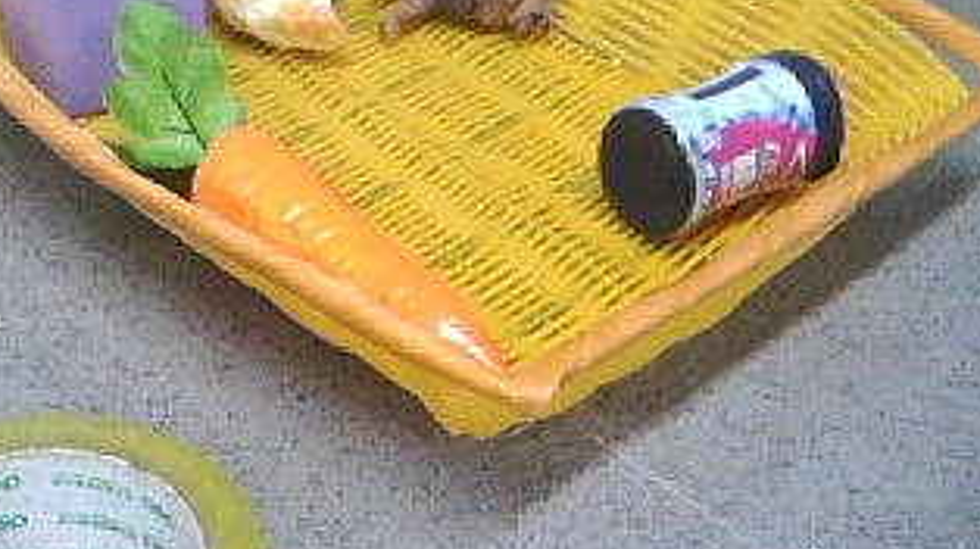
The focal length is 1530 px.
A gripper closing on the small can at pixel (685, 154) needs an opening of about 4.1 cm.
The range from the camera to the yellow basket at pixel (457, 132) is 59.5 cm.
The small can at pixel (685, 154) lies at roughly 51.4 cm from the camera.
